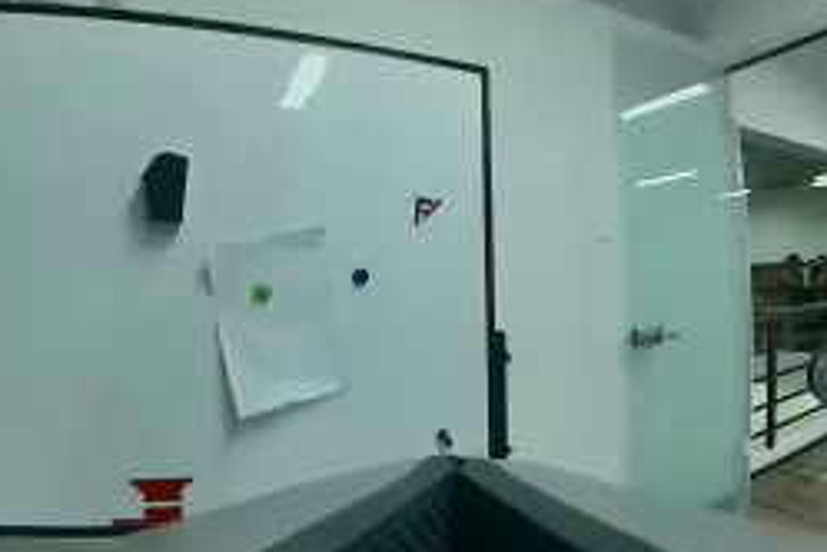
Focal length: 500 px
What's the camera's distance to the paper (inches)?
The paper sits about 33.0 inches away.
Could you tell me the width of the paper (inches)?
Best guess: 7.8 inches.
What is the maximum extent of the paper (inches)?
It's about 11.6 inches long.
